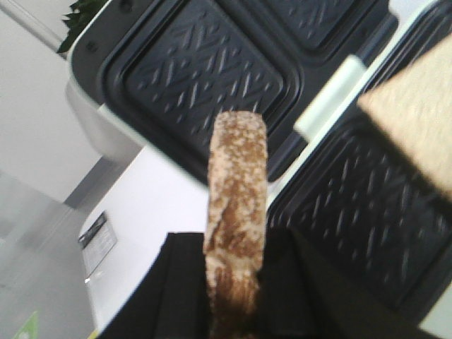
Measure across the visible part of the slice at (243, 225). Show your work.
Real size ≈ 1.6 cm
Opposite edges: (207, 223), (266, 227)
Size in pixels = √((266 − 207)² + (227 − 223)²) = 59 px
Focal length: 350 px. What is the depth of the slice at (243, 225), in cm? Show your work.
Distance = focal length × real size / size in pixels = 350 × 1.6 / 59 = 9.5 cm
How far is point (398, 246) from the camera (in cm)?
20.3
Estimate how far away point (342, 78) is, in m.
0.299
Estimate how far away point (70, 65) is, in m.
0.233
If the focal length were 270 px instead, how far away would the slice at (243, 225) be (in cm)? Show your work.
Distance = focal length × real size / size in pixels = 270 × 1.6 / 59 = 7.3 cm
